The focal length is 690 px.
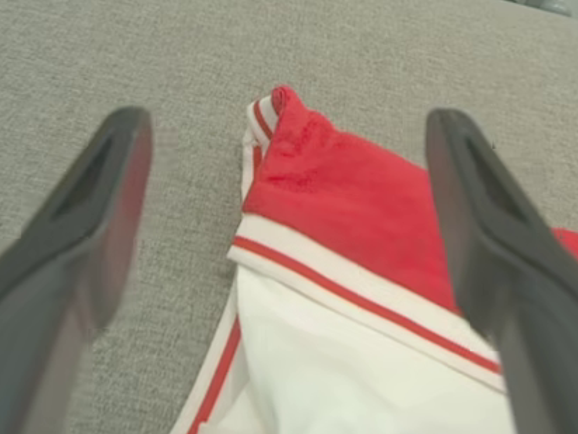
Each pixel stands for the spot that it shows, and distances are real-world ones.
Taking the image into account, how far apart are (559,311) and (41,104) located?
9.01 inches

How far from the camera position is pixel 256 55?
31.7cm

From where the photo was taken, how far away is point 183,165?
0.257 meters

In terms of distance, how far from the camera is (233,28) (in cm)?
33.0

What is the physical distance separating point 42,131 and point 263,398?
13.1 cm

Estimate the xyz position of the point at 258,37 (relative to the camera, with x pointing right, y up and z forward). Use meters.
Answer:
(-0.014, 0.088, 0.329)

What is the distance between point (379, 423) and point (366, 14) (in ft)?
0.802

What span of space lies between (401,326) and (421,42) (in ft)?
0.633

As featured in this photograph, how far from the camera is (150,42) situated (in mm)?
306

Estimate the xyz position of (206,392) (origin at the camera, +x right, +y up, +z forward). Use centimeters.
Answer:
(-2.3, -4.8, 20.2)

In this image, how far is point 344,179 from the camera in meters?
0.237

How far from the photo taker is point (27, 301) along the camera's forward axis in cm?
7.6

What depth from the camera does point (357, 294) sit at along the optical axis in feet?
0.721

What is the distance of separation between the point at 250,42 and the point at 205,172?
95mm

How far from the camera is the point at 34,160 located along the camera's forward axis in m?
0.243

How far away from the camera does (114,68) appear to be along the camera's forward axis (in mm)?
288

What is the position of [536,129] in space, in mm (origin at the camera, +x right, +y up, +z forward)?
(116, 41, 323)

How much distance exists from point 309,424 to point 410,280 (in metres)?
0.061
